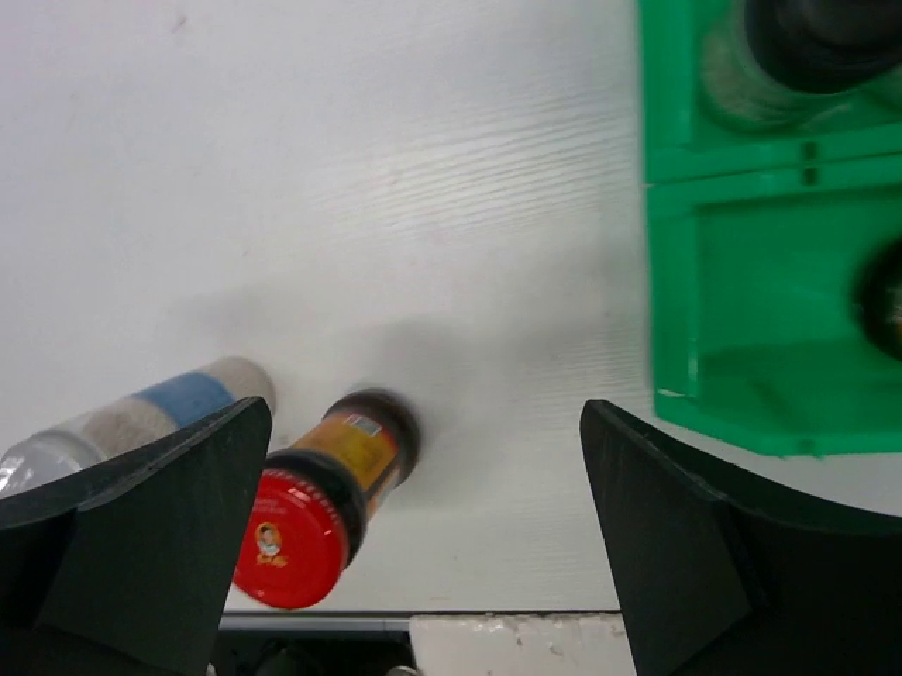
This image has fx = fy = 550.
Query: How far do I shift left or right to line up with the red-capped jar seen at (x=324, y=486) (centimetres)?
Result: Looks like 4.8 cm left.
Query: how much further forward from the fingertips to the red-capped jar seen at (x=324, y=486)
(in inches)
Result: About 0.9 in, forward only.
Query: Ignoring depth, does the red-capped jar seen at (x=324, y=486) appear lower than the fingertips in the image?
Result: Yes.
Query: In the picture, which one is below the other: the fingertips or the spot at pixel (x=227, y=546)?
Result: The spot at pixel (x=227, y=546) appears below the fingertips in the picture.
